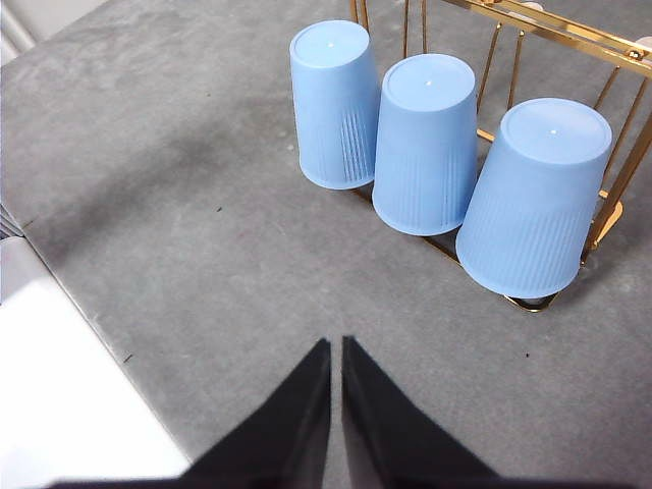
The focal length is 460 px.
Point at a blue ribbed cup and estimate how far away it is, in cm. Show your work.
Position in the image: (524, 231)
Opposite edges: (506, 295), (559, 99)
Apparent span = sqrt((559 - 506)**2 + (295 - 99)**2) = 203 px
Physical span ~ 11.4 cm
Depth = focal length * physical span / apparent span = 460 * 11.4 / 203 = 25.8 cm
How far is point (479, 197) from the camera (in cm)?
26.3
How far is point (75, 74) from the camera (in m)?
0.627
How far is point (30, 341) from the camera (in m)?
0.408
